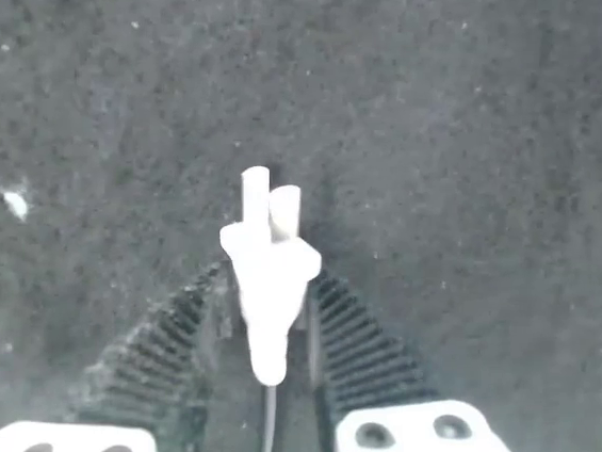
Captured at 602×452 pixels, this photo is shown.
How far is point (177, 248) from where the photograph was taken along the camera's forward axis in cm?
11.3

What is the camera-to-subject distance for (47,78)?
9.5 centimetres

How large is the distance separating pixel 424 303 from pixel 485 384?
3.4cm

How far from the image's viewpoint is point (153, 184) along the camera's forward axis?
10.6cm

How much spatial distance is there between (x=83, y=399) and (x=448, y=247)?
0.09m

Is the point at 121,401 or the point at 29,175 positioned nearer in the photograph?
the point at 121,401

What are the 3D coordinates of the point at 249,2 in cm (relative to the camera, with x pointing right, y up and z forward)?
(-1.0, 4.4, 9.4)

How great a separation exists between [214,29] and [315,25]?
0.067 feet

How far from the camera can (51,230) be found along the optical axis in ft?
0.35

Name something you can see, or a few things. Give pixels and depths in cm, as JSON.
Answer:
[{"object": "white two-prong plug", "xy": [266, 244], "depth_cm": 10.7}]

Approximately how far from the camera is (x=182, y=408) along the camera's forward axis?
8.4 centimetres

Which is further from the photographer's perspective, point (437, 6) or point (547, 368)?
point (547, 368)

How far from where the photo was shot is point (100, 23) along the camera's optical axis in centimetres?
9.3

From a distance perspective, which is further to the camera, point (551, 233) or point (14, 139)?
point (551, 233)

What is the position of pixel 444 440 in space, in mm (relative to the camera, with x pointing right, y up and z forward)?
(22, -33, 76)

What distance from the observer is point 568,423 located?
149 millimetres

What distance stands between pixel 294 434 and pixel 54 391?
0.213 ft

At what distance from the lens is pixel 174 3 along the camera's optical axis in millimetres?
93
